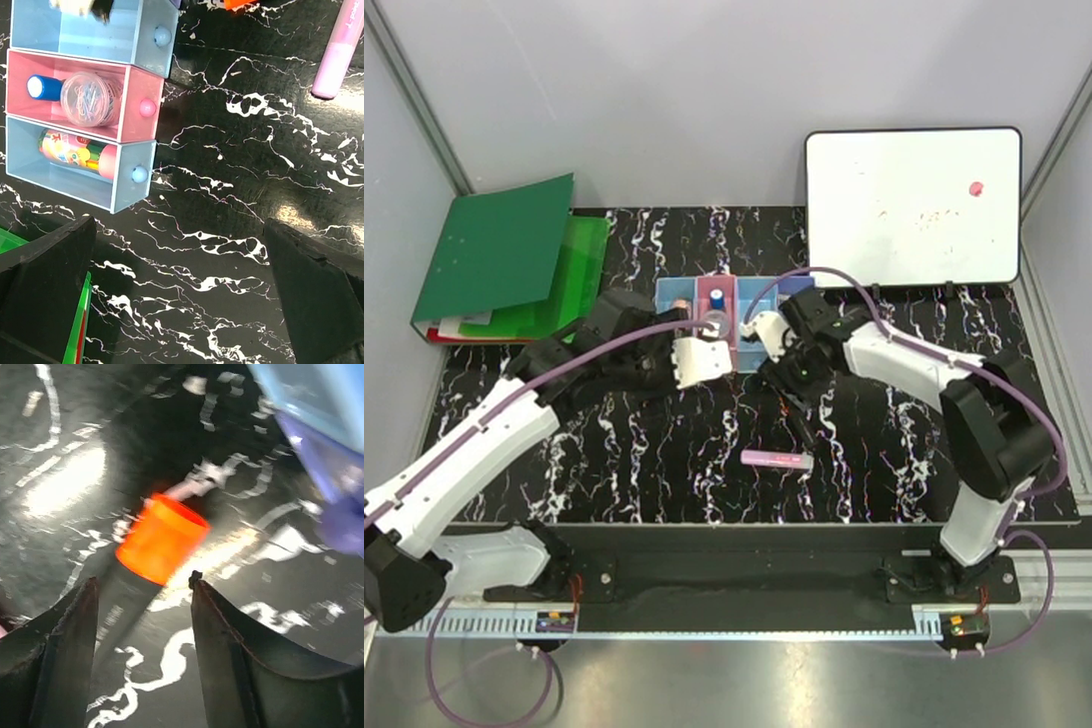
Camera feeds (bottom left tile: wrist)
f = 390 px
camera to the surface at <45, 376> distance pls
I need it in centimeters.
~14.4 centimeters
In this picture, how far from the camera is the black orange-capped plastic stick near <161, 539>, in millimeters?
~157 millimeters
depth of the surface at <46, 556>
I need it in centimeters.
~17.8 centimeters
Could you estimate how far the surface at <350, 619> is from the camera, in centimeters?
~19.8 centimeters
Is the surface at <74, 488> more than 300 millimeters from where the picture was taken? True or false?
False
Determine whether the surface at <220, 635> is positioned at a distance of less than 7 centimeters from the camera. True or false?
False
